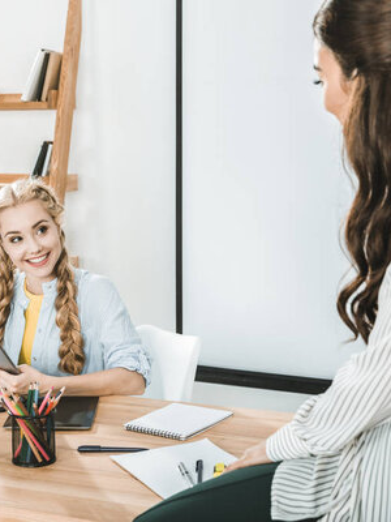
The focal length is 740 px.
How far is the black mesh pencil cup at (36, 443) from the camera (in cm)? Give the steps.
Opposite edges: (33, 416), (33, 467)
Actual size across the view ≈ 9.4 cm
Apparent size = 467 - 416 = 51 px
Depth = focal length * actual size / apparent size = 740 * 9.4 / 51 = 136.4 cm
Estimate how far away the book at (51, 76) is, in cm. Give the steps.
Opposite edges: (55, 51), (46, 101)
Actual size across the view ≈ 20.8 cm
Apparent size = sqrt((55 - 46)^2 + (101 - 51)^2) = 51 px
Depth = focal length * actual size / apparent size = 740 * 20.8 / 51 = 301.8 cm
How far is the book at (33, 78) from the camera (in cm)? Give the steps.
Opposite edges: (40, 49), (30, 101)
Actual size across the view ≈ 21.7 cm
Apparent size = sqrt((40 - 30)^2 + (101 - 49)^2) = 53 px
Depth = focal length * actual size / apparent size = 740 * 21.7 / 53 = 303.0 cm
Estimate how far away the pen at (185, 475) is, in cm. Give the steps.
Opposite edges: (178, 463), (193, 485)
Actual size across the view ≈ 4.9 cm
Apparent size = sqrt((193 - 178)^2 + (485 - 463)^2) = 27 px
Depth = focal length * actual size / apparent size = 740 * 4.9 / 27 = 134.3 cm
